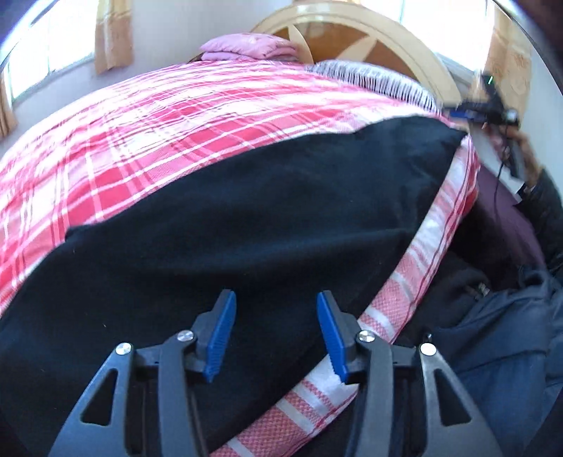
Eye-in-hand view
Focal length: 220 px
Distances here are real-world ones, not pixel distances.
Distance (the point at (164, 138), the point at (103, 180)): 0.101 meters
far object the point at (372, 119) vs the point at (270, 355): The point at (372, 119)
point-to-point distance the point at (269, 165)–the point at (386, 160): 0.149 meters
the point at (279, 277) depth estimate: 0.126 meters
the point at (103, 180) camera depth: 0.172 meters
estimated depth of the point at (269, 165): 0.179 meters
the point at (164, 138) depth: 0.233 meters
